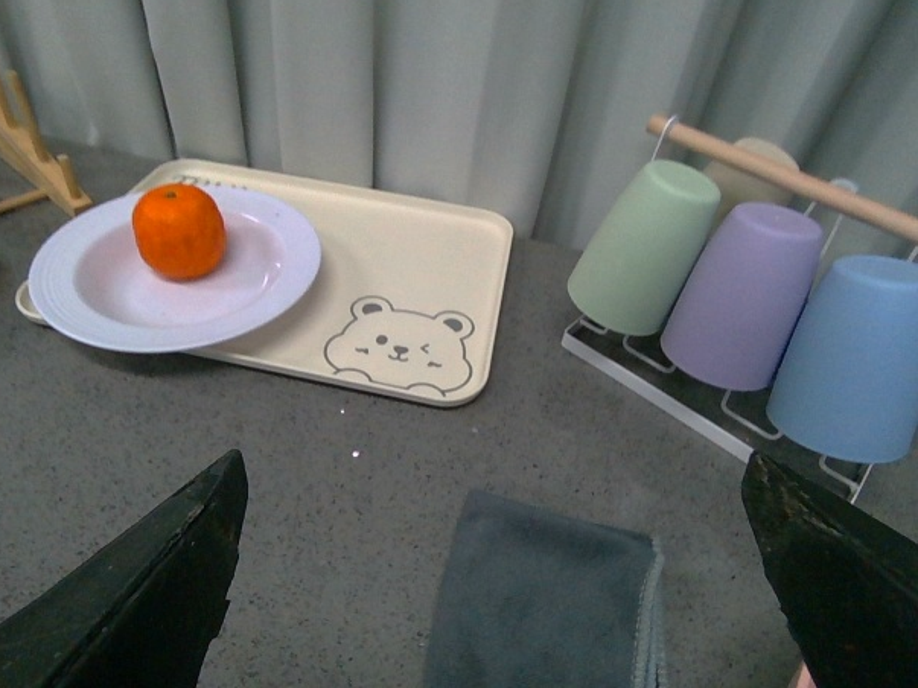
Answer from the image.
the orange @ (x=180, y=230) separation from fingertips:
44.4 centimetres
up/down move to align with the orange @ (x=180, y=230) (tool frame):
10.2 centimetres down
